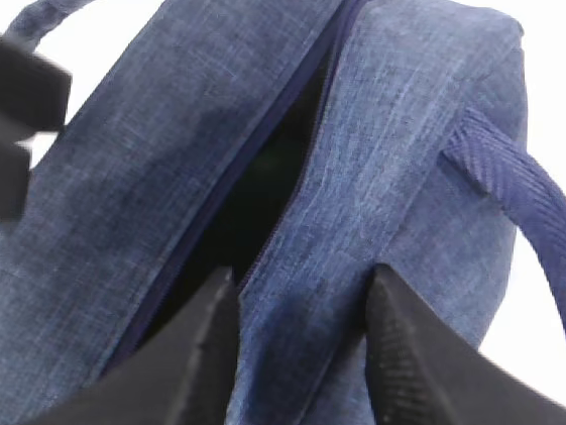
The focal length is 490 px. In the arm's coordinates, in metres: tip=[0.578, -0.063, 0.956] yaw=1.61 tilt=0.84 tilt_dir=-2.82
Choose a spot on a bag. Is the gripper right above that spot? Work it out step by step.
Bag: pixel (420, 110)
Going straight down, the gripper lands at: (298, 299)
Offset right in the image ≈ 0.035 m
Offset up in the image ≈ 0.041 m
Image right, in the arm's axes = (cos(yaw), sin(yaw)) = (cos(1.61), sin(1.61)) = (-0.039, 0.999)
Image up, in the arm's axes = (-sin(yaw), cos(yaw)) = (-0.999, -0.039)
Move = offset right * image right + offset up * image up = 0.035 * (-0.039, 0.999) + 0.041 * (-0.999, -0.039) = (-0.042, 0.033) m
Goal = tip + move = (0.578, -0.063) + (-0.042, 0.033) = (0.536, -0.030) m
Distance to move = sqrt((-0.042)^2 + 0.033^2) = 0.053 m
Lined up (within 0.02 m)? 0.053 >= 0.02, so no
